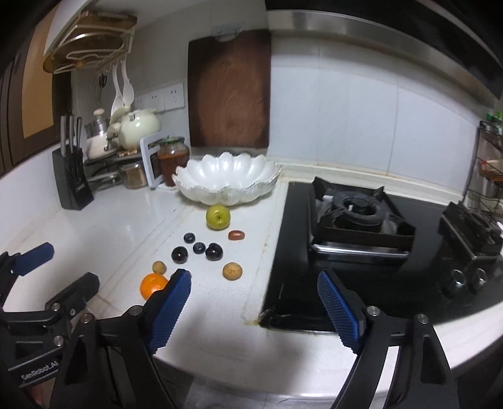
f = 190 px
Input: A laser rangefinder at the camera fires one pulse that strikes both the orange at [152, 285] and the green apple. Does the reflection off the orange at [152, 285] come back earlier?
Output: yes
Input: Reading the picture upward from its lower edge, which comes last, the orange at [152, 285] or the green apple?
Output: the green apple
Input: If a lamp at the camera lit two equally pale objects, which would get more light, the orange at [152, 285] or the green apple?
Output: the orange
